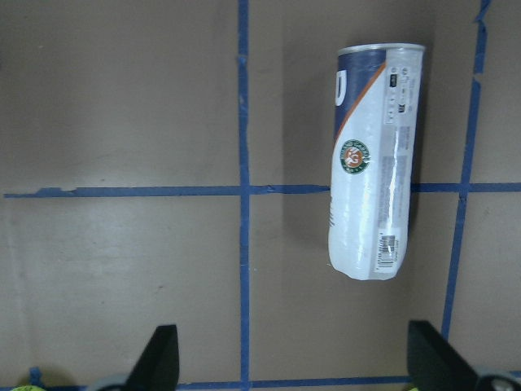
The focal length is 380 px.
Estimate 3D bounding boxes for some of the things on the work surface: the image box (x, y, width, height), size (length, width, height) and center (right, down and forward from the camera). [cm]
1. white tennis ball can: [329, 43, 96, 237]; [20.7, 6.8, 7.2]; [10.1, -3.1, 36.2] cm

